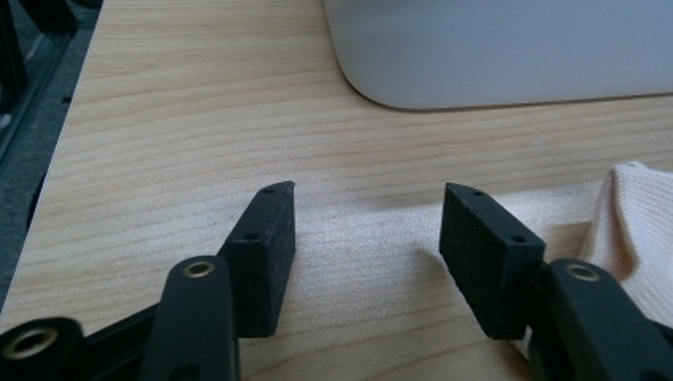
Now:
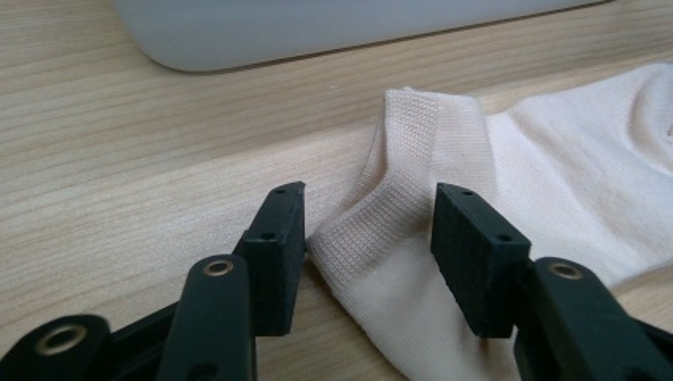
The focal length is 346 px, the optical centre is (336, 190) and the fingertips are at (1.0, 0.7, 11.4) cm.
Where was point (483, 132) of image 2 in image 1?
out of view
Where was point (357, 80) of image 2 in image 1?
[563, 138]
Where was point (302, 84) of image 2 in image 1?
[504, 136]
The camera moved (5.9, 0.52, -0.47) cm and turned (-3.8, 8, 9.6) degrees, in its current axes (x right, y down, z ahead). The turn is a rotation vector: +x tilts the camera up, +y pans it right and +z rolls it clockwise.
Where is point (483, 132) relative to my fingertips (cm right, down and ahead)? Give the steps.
In image 1: out of view, so can't triangulate
Depth ~ 11.8 cm
Right of the camera = (x - centre x) * depth / focal length = (483 - 336) * 11.8 / 346 = 5.0 cm
Down from the camera = (y - centre y) * depth / focal length = (132 - 190) * 11.8 / 346 = -2.0 cm
Offset = (right, down, depth) - fingertips = (5.0, -2.0, 11.8) - (1.0, 0.7, 11.4) = (4.0, -2.7, 0.4) cm
Would the fingertips close on that exact spot? no
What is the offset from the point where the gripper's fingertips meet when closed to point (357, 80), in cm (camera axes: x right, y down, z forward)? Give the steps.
In image 1: (563, 138)
Lens distortion: small
Corrected for the turn = (563, 138) rotated by (3.8, -8, -9.6) degrees = (490, 88)
Shift in x = 490 - 357 = 133 px
Pixels from centre = 490 - 336 = 154 px
Depth = (focal length * move right - pixels from centre * move ahead) / shift = (346 * 5.9 - 154 * (-0.47)) / 133 = (2041.4 - (-72.38)) / 133 = 2113.78 / 133 = 15.9 cm
Right of the camera = (x - centre x) * depth / focal length = (357 - 336) * 15.9 / 346 = 1.0 cm
Down from the camera = (y - centre y) * depth / focal length = (80 - 190) * 15.9 / 346 = -5.1 cm
Offset = (right, down, depth) - fingertips = (1.0, -5.1, 15.9) - (1.0, 0.7, 11.4) = (0.0, -5.8, 4.5) cm
Would the fingertips close on that exact spot? no
